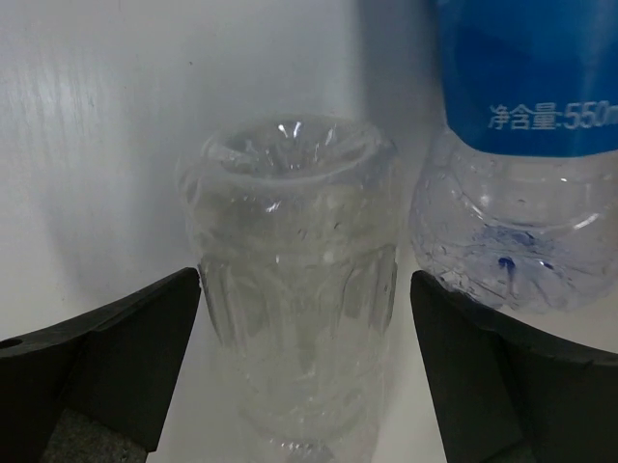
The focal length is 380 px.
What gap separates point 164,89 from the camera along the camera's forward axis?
0.123 meters

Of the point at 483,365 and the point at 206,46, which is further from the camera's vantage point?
the point at 206,46

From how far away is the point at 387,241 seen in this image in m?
0.163

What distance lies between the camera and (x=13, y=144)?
12.6cm

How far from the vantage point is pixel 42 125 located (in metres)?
0.124

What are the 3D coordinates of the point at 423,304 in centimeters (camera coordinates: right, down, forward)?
(3.6, 2.6, 13.0)

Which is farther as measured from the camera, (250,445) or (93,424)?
(250,445)

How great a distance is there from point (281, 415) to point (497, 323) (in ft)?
0.551

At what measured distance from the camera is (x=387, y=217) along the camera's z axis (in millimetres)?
157

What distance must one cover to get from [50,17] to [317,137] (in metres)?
0.087

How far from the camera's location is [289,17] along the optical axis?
0.384 feet

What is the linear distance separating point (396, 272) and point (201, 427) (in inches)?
5.89

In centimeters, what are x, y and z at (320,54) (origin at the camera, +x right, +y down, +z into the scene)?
(0.1, -5.7, 12.4)

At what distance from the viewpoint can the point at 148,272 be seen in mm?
160

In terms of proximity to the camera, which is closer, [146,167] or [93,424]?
[93,424]

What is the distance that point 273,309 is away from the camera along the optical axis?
0.549ft

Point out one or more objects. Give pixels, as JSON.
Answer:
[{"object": "clear bottle", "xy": [294, 280]}]

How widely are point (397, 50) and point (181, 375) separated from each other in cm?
18.1
